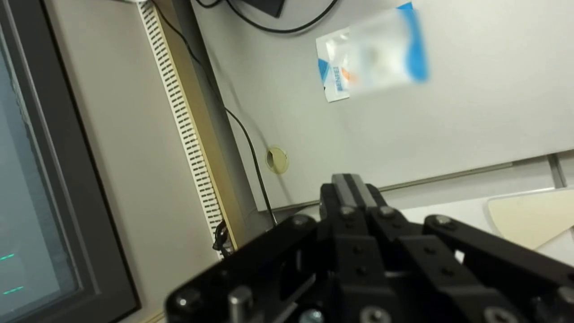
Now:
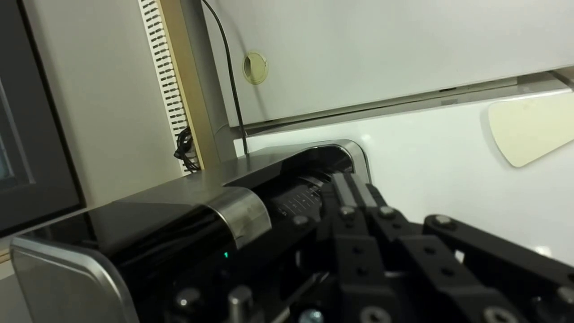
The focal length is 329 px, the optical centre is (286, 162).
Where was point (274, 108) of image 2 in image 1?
[297, 193]
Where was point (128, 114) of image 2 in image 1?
[171, 216]
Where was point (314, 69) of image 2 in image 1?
[330, 159]
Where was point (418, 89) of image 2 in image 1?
[425, 174]
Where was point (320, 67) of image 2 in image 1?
[335, 158]
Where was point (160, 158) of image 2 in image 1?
[199, 249]
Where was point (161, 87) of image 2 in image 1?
[197, 186]
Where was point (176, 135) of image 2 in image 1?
[213, 228]
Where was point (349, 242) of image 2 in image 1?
on the gripper
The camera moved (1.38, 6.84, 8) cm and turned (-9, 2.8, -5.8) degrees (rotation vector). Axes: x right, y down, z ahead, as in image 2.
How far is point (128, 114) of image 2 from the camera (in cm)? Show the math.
In image 1: (171, 216)
Lens distortion: small
Without the rotation = (171, 216) rotated by (9, -2.8, 5.8) degrees = (152, 152)
Disparity in y = 152 − 114 = 38 px
Pixels from centre = 152 − 162 = -10 px
Depth = (focal length × move down − pixels from centre × move ahead) / disparity = (329 × 6.84 − (-10) × 8) / 38 = (2250.36 − (-80)) / 38 = 2330.36 / 38 = 61.3 cm
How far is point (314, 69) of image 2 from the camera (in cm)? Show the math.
In image 1: (330, 159)
Lens distortion: small
Without the rotation = (330, 159) rotated by (9, -2.8, 5.8) degrees = (317, 111)
Disparity in y = 111 − 69 = 42 px
Pixels from centre = 111 − 162 = -51 px
Depth = (focal length × move down − pixels from centre × move ahead) / disparity = (329 × 6.84 − (-51) × 8) / 42 = (2250.36 − (-408)) / 42 = 2658.36 / 42 = 63.3 cm
